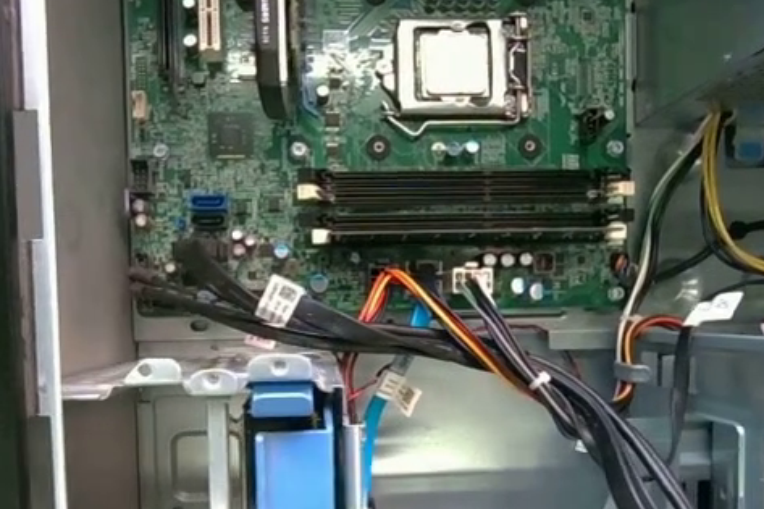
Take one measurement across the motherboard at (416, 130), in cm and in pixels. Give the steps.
Physical span ≈ 24.5 cm
Edges: (130, 130), (625, 130)
Span in pixels = 625 − 130 = 495 px
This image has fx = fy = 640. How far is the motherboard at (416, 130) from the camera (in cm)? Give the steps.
Distance from the camera = focal length × physical span ÷ span in pixels = 640 × 24.5 ÷ 495 = 31.7 cm
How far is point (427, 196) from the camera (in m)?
0.305
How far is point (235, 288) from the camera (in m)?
0.249
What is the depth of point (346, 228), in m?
0.299
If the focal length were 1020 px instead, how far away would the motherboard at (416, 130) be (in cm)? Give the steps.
Distance from the camera = focal length × physical span ÷ span in pixels = 1020 × 24.5 ÷ 495 = 50.5 cm
